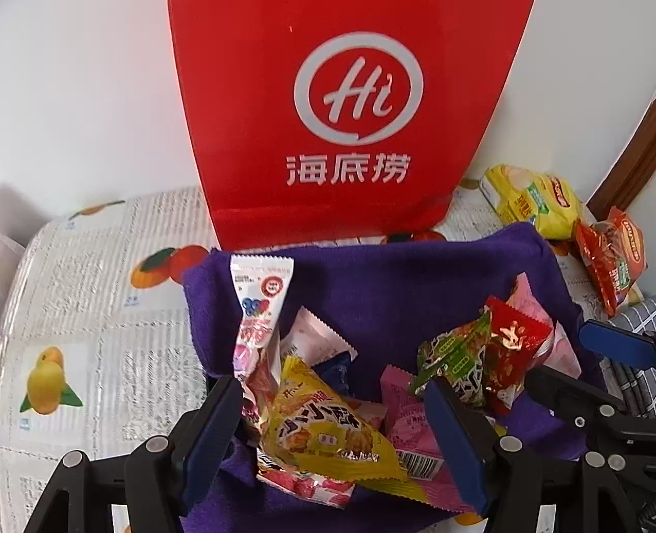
What distance separates the point at column 494, row 466 from the camera in metres?
0.061 meters
What distance separates the point at column 566, row 161 from the camera in metres?
0.401 meters
What distance separates the point at column 194, row 172 from the camera in metres?
0.334 meters
What distance separates the point at column 332, row 411 from the camera in metres?
0.125 meters
